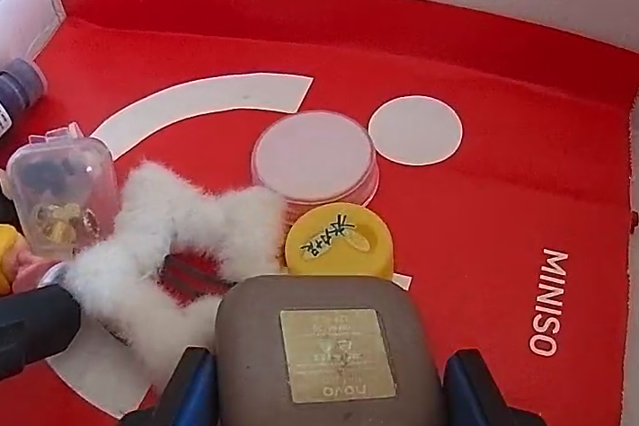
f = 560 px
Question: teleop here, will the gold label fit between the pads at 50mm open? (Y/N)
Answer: Y

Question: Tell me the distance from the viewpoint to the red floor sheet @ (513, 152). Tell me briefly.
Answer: Roughly 177mm.

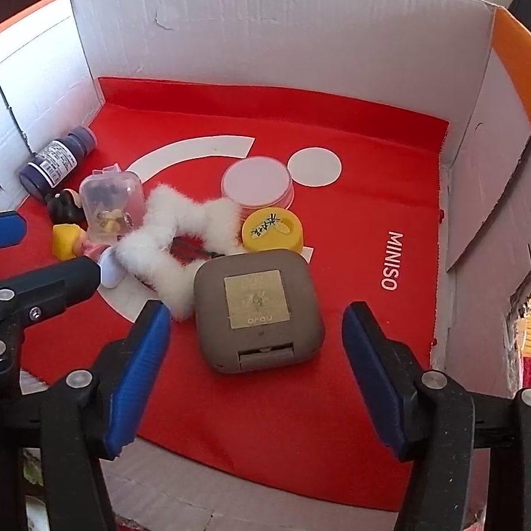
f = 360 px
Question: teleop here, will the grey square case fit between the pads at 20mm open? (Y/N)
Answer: N

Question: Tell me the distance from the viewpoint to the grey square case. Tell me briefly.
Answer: Roughly 133mm.

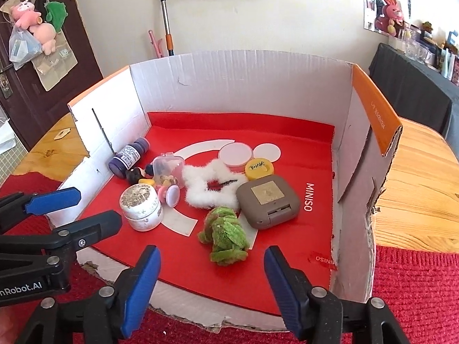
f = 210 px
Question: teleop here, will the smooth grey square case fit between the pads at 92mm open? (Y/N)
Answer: Y

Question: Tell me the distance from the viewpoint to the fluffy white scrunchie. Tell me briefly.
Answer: Roughly 207mm.

